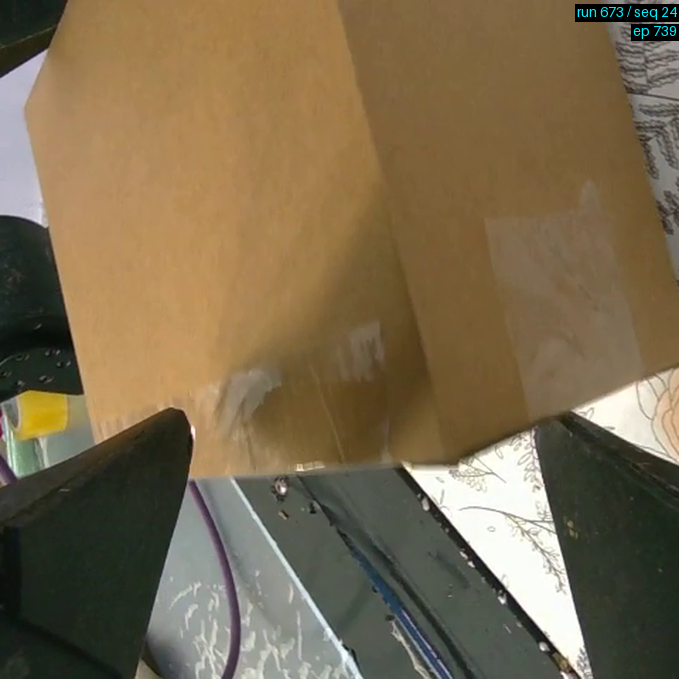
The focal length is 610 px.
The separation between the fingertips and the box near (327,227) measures 5 centimeters.
